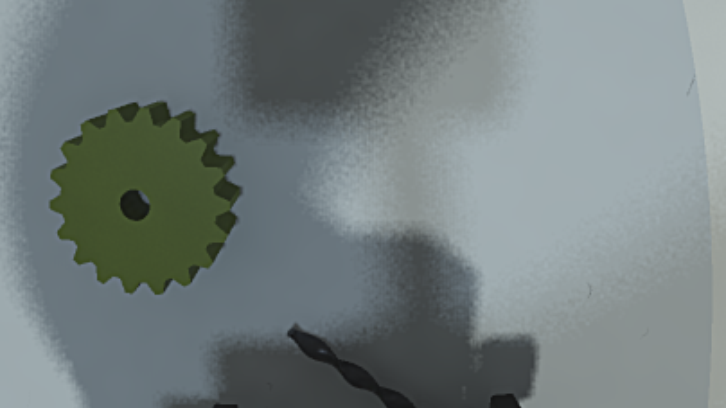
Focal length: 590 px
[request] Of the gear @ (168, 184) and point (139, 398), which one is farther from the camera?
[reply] Looks like point (139, 398).
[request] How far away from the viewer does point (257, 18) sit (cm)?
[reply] The depth is 12.2 cm.
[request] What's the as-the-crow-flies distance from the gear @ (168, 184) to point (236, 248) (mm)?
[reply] 26 mm or so.
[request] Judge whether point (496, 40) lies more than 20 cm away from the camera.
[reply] No
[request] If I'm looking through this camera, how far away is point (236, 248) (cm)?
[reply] 13.6 cm or so.
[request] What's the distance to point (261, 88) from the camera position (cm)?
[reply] Roughly 12.7 cm.
